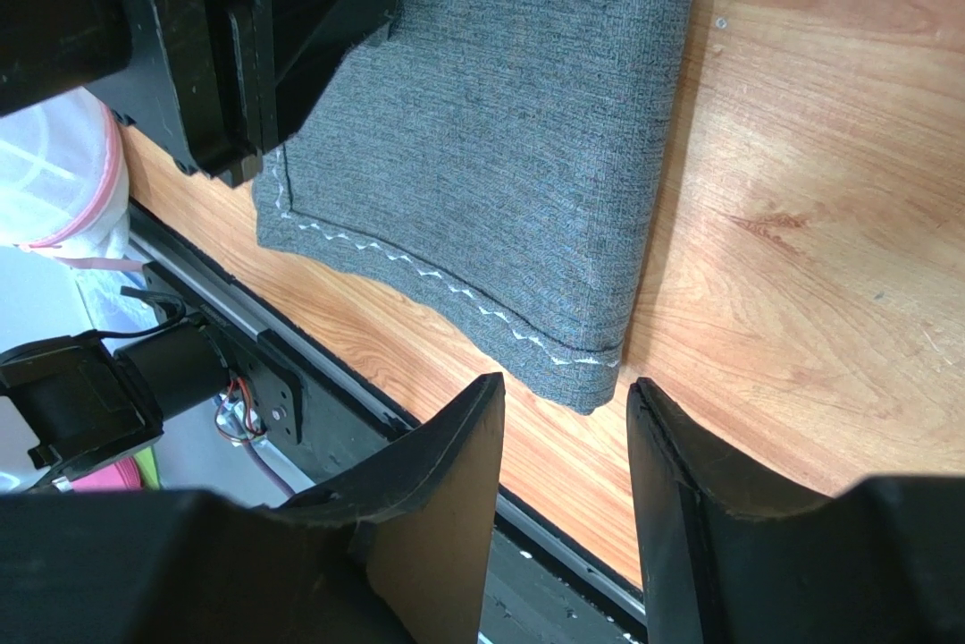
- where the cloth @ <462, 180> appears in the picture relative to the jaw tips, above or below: above
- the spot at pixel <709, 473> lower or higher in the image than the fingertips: lower
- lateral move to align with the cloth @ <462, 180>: left: 4.1 centimetres
